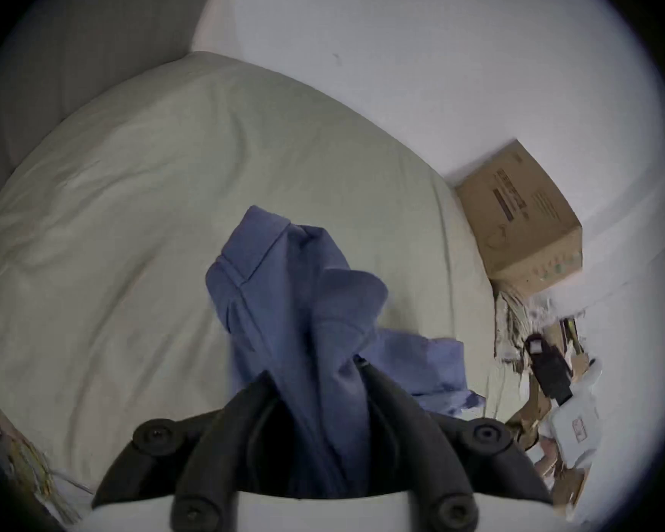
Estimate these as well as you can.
**Depth-wise, the spot at 317,128 or the spot at 170,158: which comes first?**
the spot at 170,158

**Now find how far the spot at 156,215 is from the spot at 489,334. (Unit: m)**
approx. 0.909 m

**what is distance of the spot at 489,334 to the camera
(Unit: m)**
approx. 0.597 m

